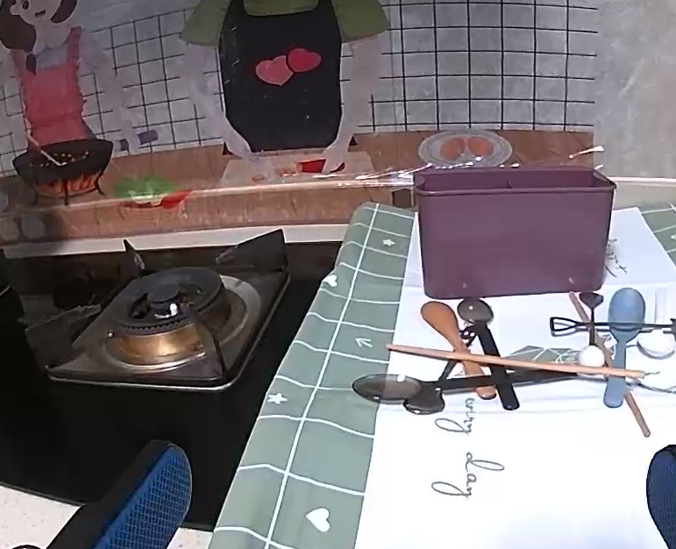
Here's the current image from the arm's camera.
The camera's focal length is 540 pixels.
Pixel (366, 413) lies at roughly 36.4 cm from the camera.
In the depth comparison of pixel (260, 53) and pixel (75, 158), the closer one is pixel (260, 53).
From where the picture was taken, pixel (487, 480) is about 30.3 cm away.
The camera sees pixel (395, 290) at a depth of 53.0 cm.
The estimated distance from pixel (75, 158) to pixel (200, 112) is 23.5 cm.
